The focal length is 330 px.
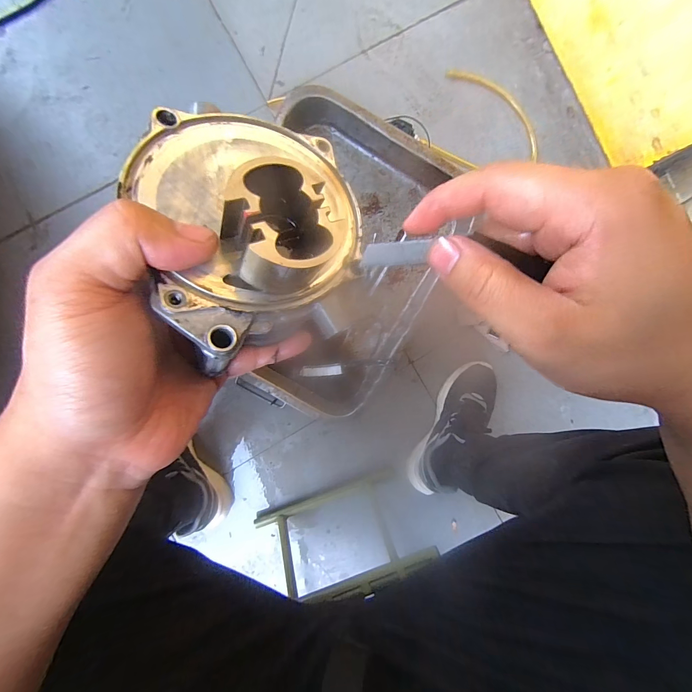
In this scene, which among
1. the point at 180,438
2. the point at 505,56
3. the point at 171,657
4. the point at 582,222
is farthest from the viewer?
the point at 505,56

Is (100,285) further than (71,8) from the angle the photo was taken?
No

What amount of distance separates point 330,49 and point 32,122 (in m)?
0.583

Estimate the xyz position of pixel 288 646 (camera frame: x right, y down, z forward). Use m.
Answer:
(-0.054, 0.281, 0.309)

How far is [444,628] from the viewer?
12.53 inches

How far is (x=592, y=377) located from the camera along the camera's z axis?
0.393 ft

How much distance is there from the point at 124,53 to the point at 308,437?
2.701 feet

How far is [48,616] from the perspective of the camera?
13.8 cm

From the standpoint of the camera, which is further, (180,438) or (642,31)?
(642,31)

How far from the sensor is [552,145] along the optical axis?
68.7 cm

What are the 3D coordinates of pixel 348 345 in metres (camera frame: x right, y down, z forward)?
(0.005, -0.002, 0.668)

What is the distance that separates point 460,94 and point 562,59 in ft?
0.783

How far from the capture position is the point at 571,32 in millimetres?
662

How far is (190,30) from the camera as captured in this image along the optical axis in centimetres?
63.9

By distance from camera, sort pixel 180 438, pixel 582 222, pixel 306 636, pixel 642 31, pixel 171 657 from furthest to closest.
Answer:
pixel 642 31 → pixel 306 636 → pixel 171 657 → pixel 180 438 → pixel 582 222

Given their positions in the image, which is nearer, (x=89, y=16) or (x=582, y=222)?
(x=582, y=222)

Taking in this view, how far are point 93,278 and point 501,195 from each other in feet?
0.475

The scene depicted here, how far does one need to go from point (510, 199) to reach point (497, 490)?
0.444 meters

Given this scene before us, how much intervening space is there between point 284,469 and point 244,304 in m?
0.612

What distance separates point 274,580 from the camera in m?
0.683

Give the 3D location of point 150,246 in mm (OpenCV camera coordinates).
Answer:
(-68, -34, 114)

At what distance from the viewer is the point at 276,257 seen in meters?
0.123

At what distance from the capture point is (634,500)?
273 millimetres
